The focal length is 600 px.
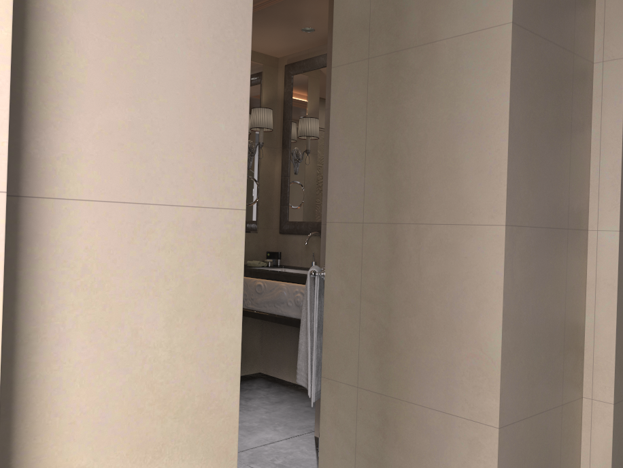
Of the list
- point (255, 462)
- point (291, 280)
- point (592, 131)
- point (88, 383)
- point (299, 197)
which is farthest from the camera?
point (299, 197)

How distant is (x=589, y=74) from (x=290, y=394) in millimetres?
2793

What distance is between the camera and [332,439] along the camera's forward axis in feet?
7.96

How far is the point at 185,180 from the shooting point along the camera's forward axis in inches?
43.7

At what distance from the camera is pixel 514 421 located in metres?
1.96

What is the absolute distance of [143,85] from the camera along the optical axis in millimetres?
1048

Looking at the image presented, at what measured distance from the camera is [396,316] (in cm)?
220

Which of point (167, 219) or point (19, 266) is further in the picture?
point (167, 219)

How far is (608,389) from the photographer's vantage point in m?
2.24

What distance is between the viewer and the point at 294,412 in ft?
12.3

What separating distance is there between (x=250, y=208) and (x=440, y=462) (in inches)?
115

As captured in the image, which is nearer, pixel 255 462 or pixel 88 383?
pixel 88 383

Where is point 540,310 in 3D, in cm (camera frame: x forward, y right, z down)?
(206, 78, 26)

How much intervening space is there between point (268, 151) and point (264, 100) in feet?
1.30

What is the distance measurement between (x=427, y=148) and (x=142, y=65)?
4.19ft

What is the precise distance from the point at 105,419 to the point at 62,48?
61cm

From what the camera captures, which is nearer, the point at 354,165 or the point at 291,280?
the point at 354,165

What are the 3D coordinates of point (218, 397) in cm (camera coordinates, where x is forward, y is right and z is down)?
(117, -18, 32)

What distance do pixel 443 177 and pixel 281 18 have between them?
7.50ft

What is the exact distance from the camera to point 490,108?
1.93 m

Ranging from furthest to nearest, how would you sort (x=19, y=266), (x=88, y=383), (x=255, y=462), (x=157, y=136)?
1. (x=255, y=462)
2. (x=157, y=136)
3. (x=88, y=383)
4. (x=19, y=266)

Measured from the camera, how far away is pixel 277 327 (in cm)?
461

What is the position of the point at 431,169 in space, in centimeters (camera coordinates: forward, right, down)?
(210, 42, -22)
